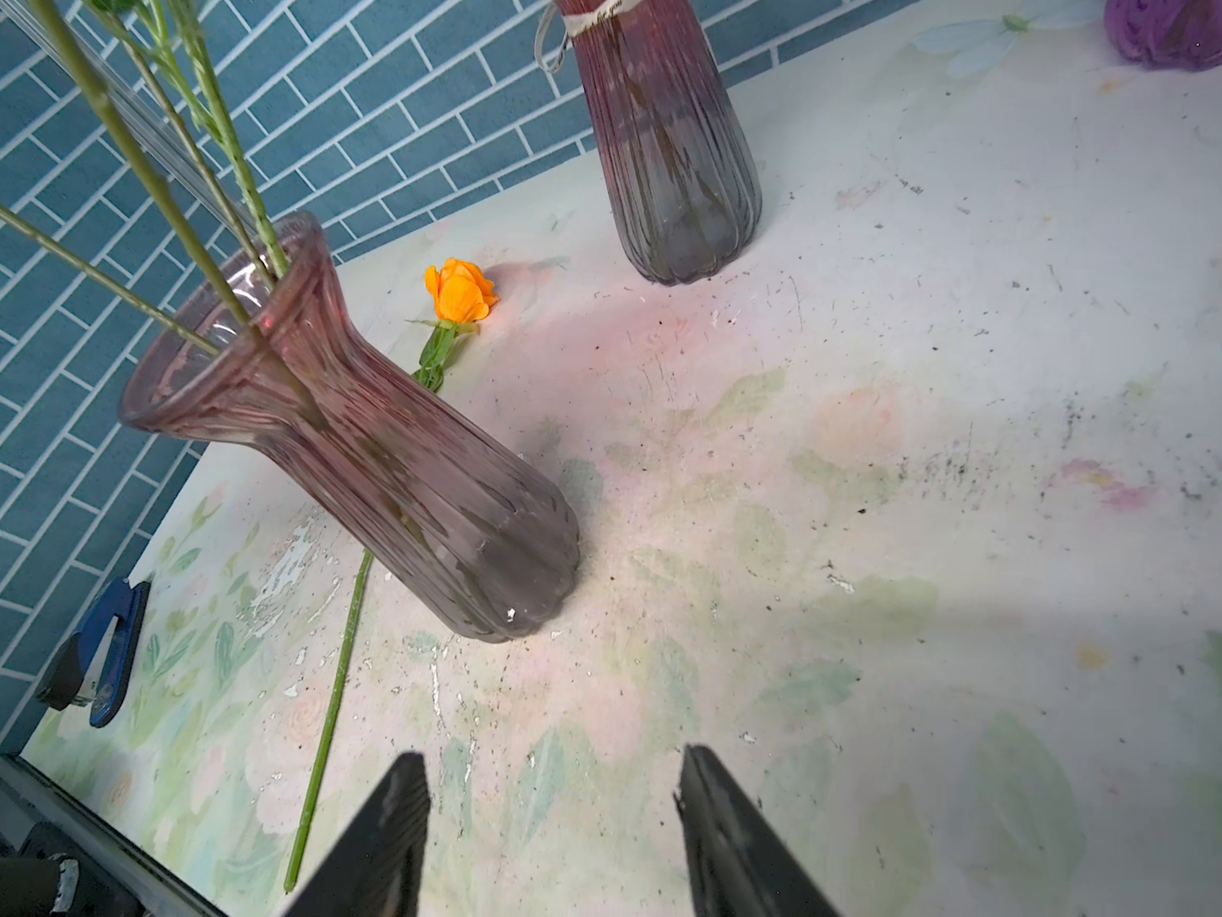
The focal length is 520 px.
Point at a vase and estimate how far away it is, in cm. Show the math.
Position in the image: (667, 131)
Edges: (600, 157), (737, 122)
Size in pixels = √((737 - 600)² + (157 - 122)²) = 141 px
Actual size ≈ 9.1 cm
Distance = focal length · actual size / size in pixels = 520 · 9.1 / 141 = 33.6 cm
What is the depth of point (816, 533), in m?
0.26
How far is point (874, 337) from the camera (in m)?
0.30
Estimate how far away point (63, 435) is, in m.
0.65
